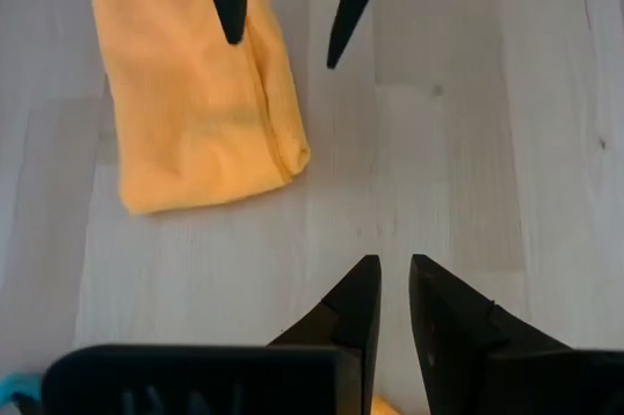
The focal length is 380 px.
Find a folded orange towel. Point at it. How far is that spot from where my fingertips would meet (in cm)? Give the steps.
Where the fingertips would meet: at (395, 275), depth: about 11.0 cm
Folded orange towel: at (201, 114), depth: about 23.2 cm
Forward = object depth - fingertip depth = 23.2 - 11.0 = 12.2 cm
Right of the fingertips: about -10.9 cm
Down from the fingertips: about -7.9 cm
Straight-line distance = sqrt(forward^2 + right^2 + down^2) = sqrt(12.2^2 + (-10.9)^2 + (-7.9)^2) = 18.2 cm
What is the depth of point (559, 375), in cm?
3.9
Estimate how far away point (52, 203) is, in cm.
24.0
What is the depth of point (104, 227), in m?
0.238
